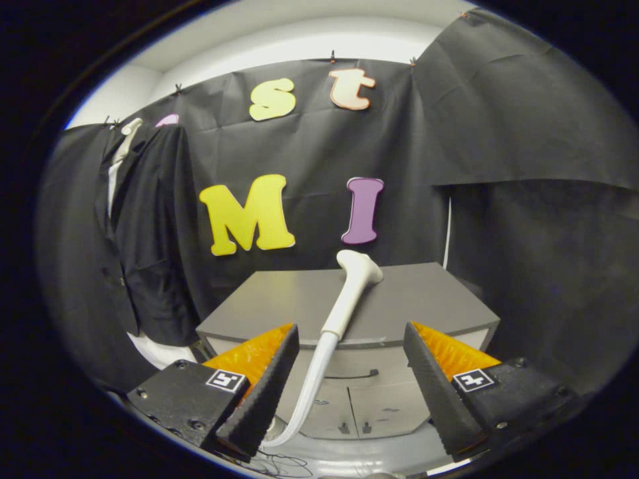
**Question:** Would you say point <353, 139> sits under 200cm away from the camera?
**Answer:** Yes.

**Question:** Calculate the distance from the grey cabinet near <416, 299> to point <353, 139>. Report lengths in cm. Answer in a sentence.
**Answer:** Going straight from the grey cabinet near <416, 299> to point <353, 139> covers 66.5cm.

**Question:** Estimate the distance between the camera and the grey cabinet near <416, 299>. Report lengths in cm. Answer in a sentence.
**Answer:** The grey cabinet near <416, 299> lies at roughly 33.6cm from the camera.

**Question:** Compute the depth difference, point <353, 240> minus point <518, 135>. Report lengths in cm. Answer in a sentence.
**Answer:** Taking point <518, 135> as the reference, point <353, 240> is farther away by 56.8cm.

**Question:** Can you tell how far point <522, 172> is from the camera? Report lengths in cm. Tell me briefly.
**Answer:** The depth of point <522, 172> is 25.7cm.

**Question:** Distance of point <522, 172> relative to point <518, 135>? Report lengths in cm. Tell me briefly.
**Answer:** Measured in 3D, the distance from point <518, 135> to point <522, 172> is 9.6cm.

**Question:** Let me know the depth of point <422, 181>. Report lengths in cm. Tell me briefly.
**Answer:** Measured from the camera, point <422, 181> is 67.9cm away.

**Question:** Let me know the depth of point <325, 90>. Report lengths in cm. Tell me briefly.
**Answer:** The camera is separated from point <325, 90> by 65.7cm.

